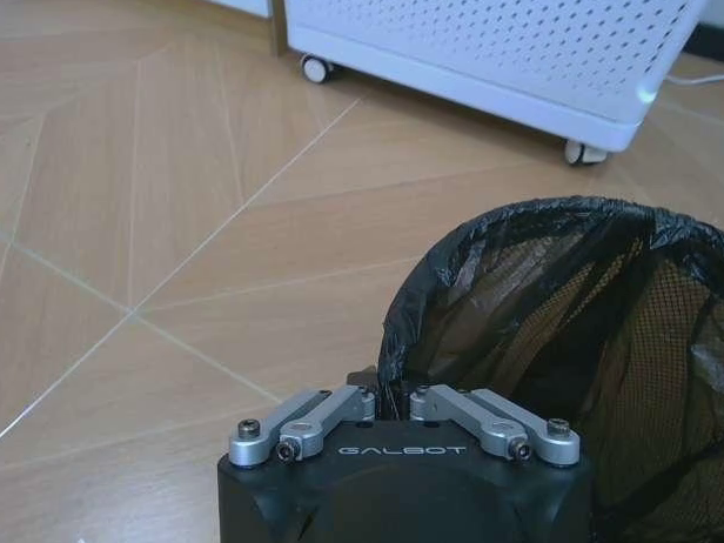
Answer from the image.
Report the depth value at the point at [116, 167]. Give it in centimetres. roughly 67.5 cm
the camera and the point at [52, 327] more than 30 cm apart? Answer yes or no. yes
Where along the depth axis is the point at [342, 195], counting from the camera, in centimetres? roughly 65.6 cm
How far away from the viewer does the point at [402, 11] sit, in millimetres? roughly 652 mm
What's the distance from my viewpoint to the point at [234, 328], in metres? roughly 0.518 m
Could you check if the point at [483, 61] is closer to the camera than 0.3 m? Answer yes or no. no
